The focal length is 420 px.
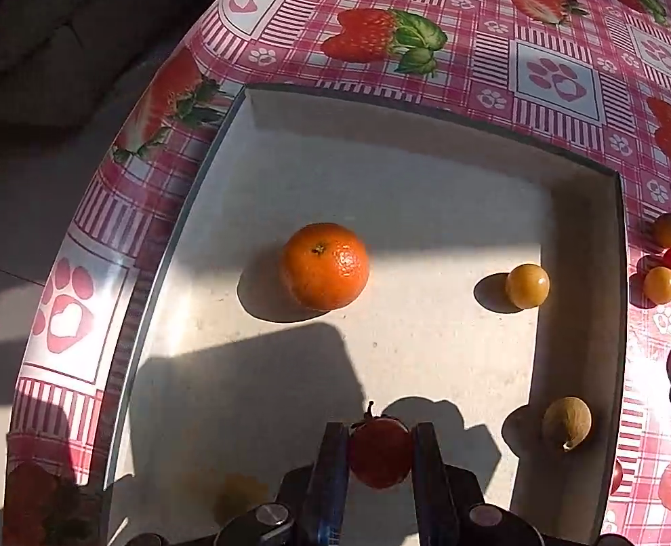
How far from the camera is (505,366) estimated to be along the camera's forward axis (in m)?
0.187

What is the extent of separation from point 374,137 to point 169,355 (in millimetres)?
159

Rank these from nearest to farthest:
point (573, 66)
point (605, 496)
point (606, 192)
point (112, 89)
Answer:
1. point (605, 496)
2. point (606, 192)
3. point (573, 66)
4. point (112, 89)

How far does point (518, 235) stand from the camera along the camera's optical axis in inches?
8.35

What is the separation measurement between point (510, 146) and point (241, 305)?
0.163 meters

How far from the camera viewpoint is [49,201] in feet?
3.076

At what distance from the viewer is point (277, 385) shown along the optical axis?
0.188 m

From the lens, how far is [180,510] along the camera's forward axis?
16.8 cm

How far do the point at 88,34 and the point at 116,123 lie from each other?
374 millimetres

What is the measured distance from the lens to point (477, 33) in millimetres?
280

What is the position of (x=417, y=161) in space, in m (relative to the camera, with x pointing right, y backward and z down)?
(0.045, -0.230, -0.064)

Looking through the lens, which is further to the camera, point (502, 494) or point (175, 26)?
point (175, 26)

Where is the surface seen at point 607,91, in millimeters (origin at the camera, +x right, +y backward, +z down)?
(208, -259, -153)

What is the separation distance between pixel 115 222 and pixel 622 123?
0.344m

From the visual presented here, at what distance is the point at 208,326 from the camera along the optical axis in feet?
0.655

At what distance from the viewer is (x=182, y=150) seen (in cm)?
23.3

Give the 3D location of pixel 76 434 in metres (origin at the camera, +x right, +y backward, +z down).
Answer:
(-0.137, -0.175, 0.077)

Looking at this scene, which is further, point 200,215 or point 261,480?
point 200,215

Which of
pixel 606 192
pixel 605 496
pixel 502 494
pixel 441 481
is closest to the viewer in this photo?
pixel 441 481

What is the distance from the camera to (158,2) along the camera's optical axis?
31.40 inches

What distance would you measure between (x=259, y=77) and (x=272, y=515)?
0.866 feet

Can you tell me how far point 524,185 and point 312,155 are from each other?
12.4cm

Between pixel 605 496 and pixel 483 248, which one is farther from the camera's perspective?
pixel 483 248
